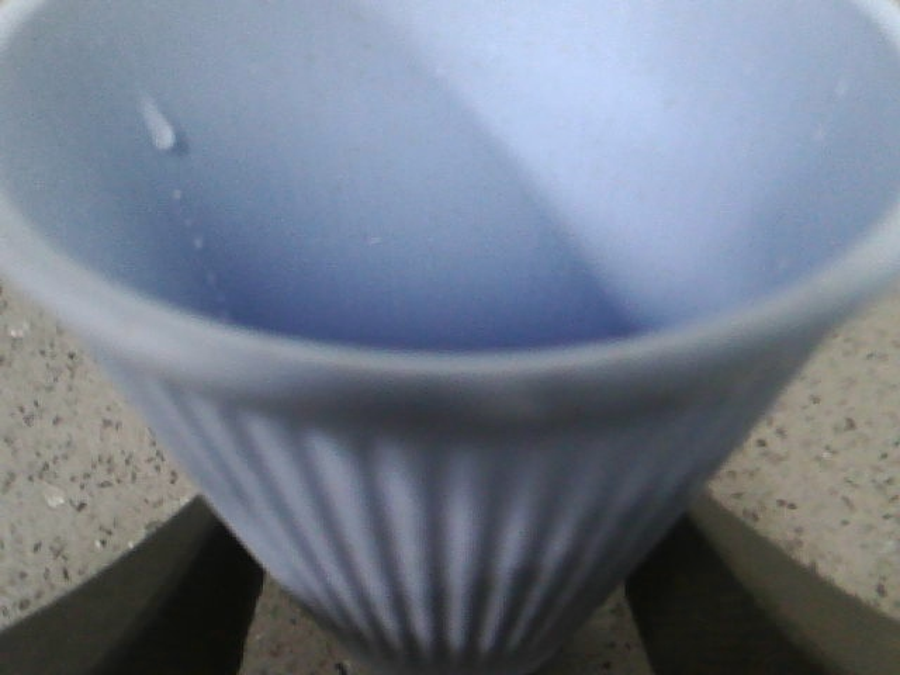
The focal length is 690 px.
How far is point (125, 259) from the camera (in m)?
0.083
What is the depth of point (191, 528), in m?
0.093
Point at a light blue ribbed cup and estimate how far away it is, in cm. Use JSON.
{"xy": [447, 280], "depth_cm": 12.6}
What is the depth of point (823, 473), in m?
0.148
